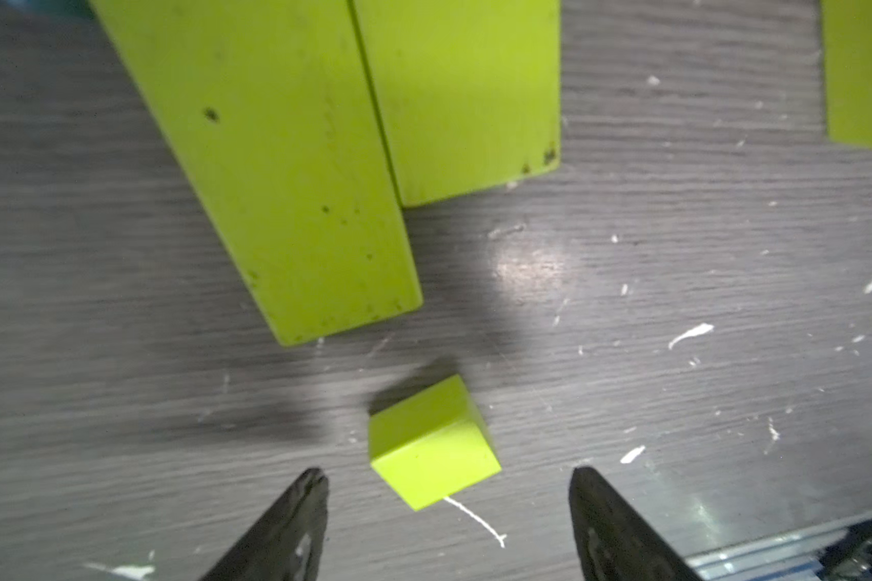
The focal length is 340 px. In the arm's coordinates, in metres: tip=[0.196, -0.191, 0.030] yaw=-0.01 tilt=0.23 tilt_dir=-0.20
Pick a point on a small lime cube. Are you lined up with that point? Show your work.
Small lime cube: pixel (432, 441)
Going straight down, the gripper lands at: (440, 481)
Error right in the picture ≈ -0.002 m
Error up in the picture ≈ 0.016 m
Picture right, in the arm's axes = (cos(yaw), sin(yaw)) = (cos(-0.01), sin(-0.01)) = (1.000, -0.010)
Picture up, in the arm's axes = (-sin(yaw), cos(yaw)) = (0.010, 1.000)
Move = error right × picture right + error up × picture up = -0.002 × (1.000, -0.010) + 0.016 × (0.010, 1.000) = (-0.002, 0.016) m
Target = tip + move = (0.196, -0.191) + (-0.002, 0.016) = (0.194, -0.175) m
Distance to move = √((-0.002)² + 0.016²) = 0.016 m
Lined up (within 0.02 m)? 0.016 < 0.02, so yes
